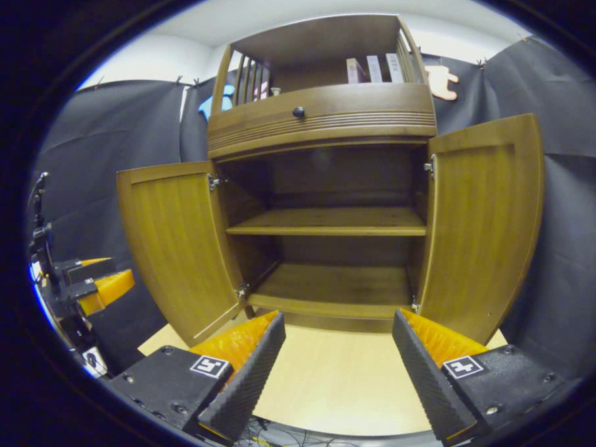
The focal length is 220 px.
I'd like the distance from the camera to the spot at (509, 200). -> Approximately 129 mm.
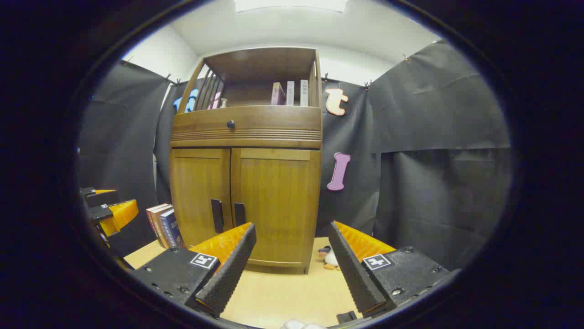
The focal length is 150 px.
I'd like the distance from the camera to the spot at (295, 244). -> Approximately 446 mm.
